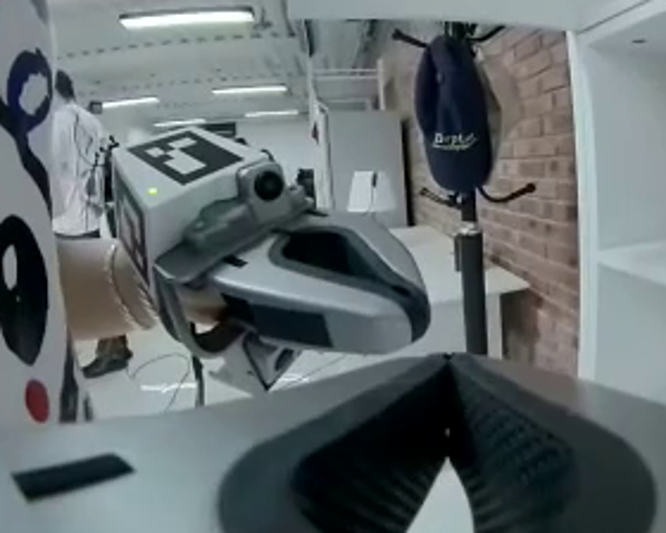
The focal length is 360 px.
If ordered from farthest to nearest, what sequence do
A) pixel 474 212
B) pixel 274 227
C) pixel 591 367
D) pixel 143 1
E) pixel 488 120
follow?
pixel 143 1, pixel 474 212, pixel 488 120, pixel 591 367, pixel 274 227

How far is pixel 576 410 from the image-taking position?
0.07 meters

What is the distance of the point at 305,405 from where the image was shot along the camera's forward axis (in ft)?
0.27

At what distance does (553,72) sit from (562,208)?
369mm

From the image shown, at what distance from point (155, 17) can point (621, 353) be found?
12.549ft

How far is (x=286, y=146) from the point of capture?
4579 millimetres

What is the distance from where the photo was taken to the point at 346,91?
316.4 centimetres

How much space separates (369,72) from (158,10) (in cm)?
203.8

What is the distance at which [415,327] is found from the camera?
150 mm

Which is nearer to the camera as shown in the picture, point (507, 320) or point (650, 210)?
point (650, 210)

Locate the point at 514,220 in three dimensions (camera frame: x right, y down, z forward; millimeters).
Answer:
(587, -135, 1062)

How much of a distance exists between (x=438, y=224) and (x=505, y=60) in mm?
1188

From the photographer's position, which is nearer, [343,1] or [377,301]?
[377,301]

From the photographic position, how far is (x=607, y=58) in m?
0.26

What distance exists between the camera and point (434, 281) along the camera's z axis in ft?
3.90

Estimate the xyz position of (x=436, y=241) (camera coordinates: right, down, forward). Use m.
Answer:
(0.508, -0.115, 1.743)

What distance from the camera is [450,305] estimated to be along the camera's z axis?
101.7 cm

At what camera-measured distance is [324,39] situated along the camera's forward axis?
340.0 cm

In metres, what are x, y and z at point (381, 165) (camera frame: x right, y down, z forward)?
(0.318, -0.690, 2.398)

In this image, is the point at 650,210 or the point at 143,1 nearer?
the point at 650,210

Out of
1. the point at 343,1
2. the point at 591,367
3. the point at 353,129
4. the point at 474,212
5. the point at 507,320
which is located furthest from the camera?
the point at 353,129

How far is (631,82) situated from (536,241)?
755 millimetres

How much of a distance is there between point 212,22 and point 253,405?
13.358 feet
